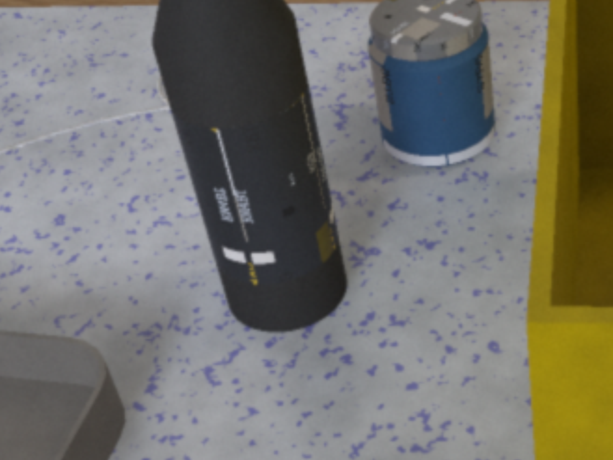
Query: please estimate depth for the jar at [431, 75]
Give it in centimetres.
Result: About 78.4 cm.
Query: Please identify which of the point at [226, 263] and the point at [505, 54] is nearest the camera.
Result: The point at [226, 263] is the nearer one.
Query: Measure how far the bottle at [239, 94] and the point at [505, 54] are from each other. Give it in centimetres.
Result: 36.6 cm or so.
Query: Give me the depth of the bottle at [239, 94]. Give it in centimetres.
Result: That's 63.0 cm.
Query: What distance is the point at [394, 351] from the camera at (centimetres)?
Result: Roughly 70.7 cm.
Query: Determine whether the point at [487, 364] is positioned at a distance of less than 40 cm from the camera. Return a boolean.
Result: False
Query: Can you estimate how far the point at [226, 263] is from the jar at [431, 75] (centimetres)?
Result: Roughly 18.9 cm in a straight line.
